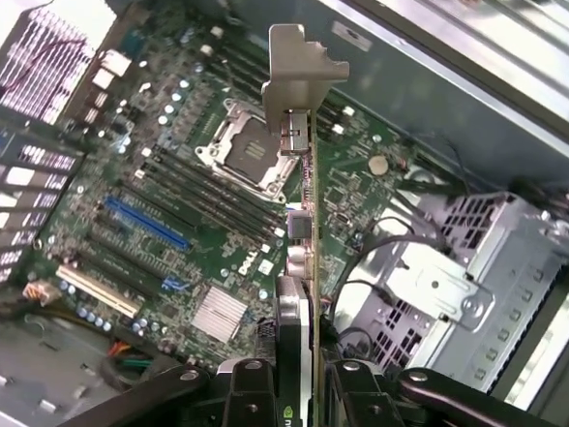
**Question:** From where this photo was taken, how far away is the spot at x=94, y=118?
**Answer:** 36.1 cm

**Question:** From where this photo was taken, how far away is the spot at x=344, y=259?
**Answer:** 38.7 cm

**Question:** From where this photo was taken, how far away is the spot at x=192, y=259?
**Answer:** 38.0 cm

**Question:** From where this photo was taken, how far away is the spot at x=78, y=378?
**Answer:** 30.0 cm

